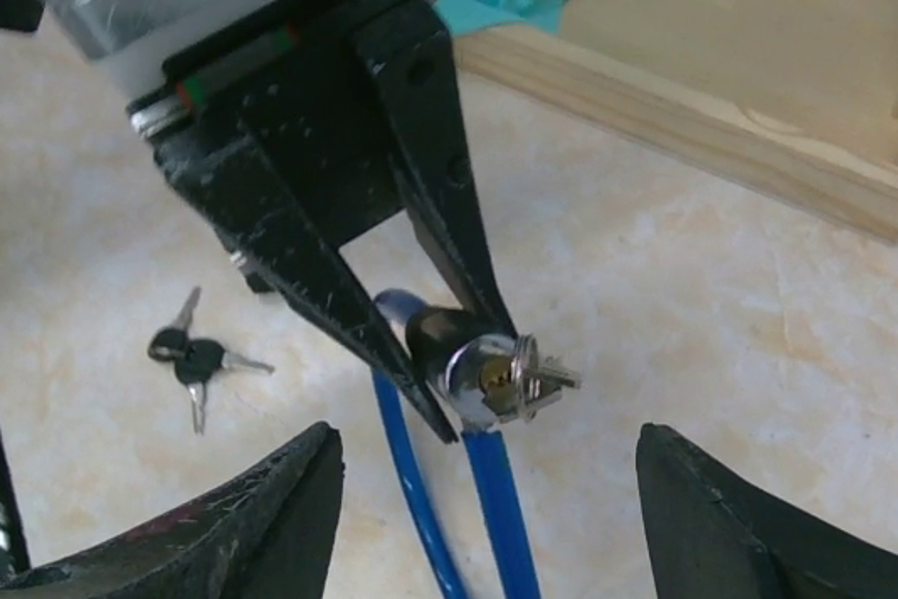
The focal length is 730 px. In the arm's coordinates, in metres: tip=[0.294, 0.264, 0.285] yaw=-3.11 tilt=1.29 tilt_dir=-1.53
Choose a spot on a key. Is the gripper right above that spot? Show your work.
Key: pixel (170, 340)
Where the gripper would land: (507, 513)
Gap right in the picture ~ -0.214 m
Gap up in the picture ~ 0.140 m
Picture right, in the arm's axes = (cos(yaw), sin(yaw)) = (cos(-3.11), sin(-3.11)) = (-1.000, -0.032)
Picture up, in the arm's axes = (-sin(yaw), cos(yaw)) = (0.032, -1.000)
Move = gap right * picture right + gap up * picture up = -0.214 * (-1.000, -0.032) + 0.140 * (0.032, -1.000) = (0.218, -0.133) m
New position = tip + move = (0.294, 0.264) + (0.218, -0.133) = (0.512, 0.131) m
Length of the move = sqrt(0.218**2 + (-0.133)**2) = 0.255 m
Lined up (within 0.02 m)? 0.255 >= 0.02, so no
